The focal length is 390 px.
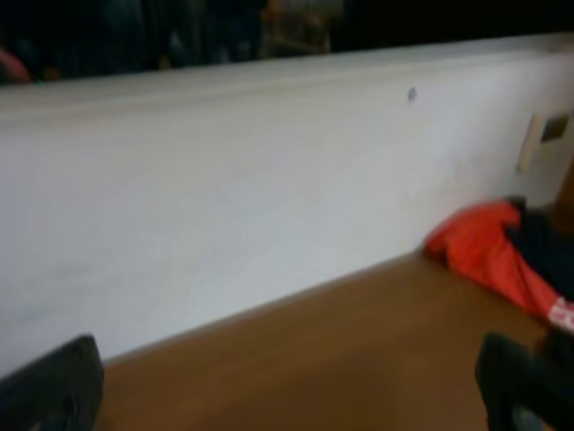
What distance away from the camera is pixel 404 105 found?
615 mm

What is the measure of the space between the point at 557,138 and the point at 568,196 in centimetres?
20.8

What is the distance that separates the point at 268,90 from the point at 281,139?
0.07 m

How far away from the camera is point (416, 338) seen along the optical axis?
0.61m

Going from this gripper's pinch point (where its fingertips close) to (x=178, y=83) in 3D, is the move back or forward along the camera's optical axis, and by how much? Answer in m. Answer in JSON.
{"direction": "forward", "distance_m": 0.366}

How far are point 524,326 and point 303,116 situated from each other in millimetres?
497

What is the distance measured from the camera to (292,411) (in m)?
0.51

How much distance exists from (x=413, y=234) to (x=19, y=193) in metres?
0.65

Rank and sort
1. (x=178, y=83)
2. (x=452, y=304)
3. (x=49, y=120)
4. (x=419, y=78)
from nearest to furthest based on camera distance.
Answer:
(x=49, y=120)
(x=178, y=83)
(x=419, y=78)
(x=452, y=304)

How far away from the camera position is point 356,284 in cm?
72.6

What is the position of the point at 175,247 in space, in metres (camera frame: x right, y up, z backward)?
(-0.156, -0.044, -0.544)

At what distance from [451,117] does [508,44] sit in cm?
18.5

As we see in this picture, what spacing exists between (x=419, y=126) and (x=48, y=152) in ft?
1.77

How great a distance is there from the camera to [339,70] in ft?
1.77

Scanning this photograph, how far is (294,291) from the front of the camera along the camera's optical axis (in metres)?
0.70

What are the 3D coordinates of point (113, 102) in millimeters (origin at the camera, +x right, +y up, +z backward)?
(-192, 125, -429)

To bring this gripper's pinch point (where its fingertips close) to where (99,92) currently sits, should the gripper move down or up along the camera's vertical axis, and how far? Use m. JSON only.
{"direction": "up", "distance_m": 0.169}

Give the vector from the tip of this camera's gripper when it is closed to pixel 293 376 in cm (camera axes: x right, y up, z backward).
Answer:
(0.9, -19.7, -46.1)

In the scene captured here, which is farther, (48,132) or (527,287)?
(527,287)

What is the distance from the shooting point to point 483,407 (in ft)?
1.67

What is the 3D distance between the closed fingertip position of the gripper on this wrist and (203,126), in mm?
429

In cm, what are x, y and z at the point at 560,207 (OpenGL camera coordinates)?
(70.0, 2.0, -97.8)

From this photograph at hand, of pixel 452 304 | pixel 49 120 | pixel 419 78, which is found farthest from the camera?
pixel 452 304

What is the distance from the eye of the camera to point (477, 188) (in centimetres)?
80.3

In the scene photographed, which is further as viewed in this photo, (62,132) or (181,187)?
(181,187)

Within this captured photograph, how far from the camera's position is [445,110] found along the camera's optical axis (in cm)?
66.0
